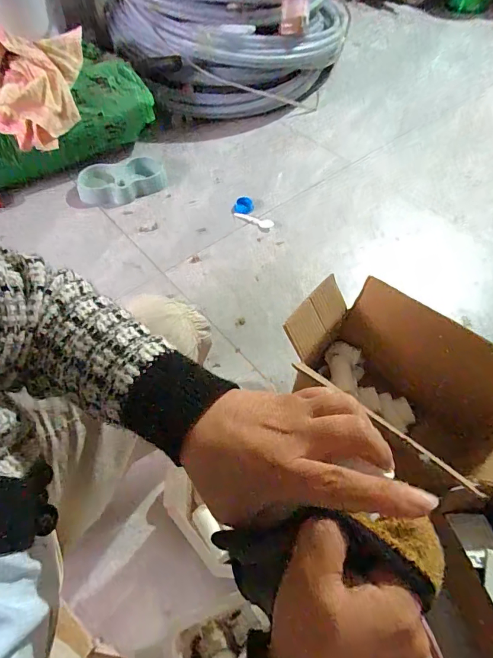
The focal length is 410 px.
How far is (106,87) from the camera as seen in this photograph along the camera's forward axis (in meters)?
1.27

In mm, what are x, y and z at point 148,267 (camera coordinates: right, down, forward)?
(-299, -181, 1187)

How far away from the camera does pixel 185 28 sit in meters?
1.39

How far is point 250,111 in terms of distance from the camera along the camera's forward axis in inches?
64.35

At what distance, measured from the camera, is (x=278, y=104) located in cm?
167.3

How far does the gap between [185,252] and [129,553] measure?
792mm

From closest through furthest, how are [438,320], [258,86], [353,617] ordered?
[353,617] < [438,320] < [258,86]

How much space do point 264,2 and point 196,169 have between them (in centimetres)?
66.6

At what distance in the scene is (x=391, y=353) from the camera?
35.23 inches

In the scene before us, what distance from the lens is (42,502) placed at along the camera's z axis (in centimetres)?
28.5

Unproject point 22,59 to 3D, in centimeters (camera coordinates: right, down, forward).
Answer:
(-67.2, -80.2, 111.8)

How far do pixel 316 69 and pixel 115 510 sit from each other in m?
1.75

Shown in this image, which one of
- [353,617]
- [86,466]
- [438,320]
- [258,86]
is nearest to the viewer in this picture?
[353,617]

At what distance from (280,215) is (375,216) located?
303 millimetres

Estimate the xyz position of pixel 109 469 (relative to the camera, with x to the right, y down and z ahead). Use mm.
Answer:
(-157, 157, 450)

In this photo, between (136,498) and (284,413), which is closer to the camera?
(284,413)

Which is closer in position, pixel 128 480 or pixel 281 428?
pixel 281 428

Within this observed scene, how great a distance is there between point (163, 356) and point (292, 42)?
1.64m

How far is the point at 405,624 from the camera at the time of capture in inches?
8.93

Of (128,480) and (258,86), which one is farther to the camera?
(258,86)

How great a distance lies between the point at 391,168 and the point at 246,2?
79.9 cm

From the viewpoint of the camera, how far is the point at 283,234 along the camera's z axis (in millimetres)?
1275

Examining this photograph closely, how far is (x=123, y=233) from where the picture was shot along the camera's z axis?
48.26 inches
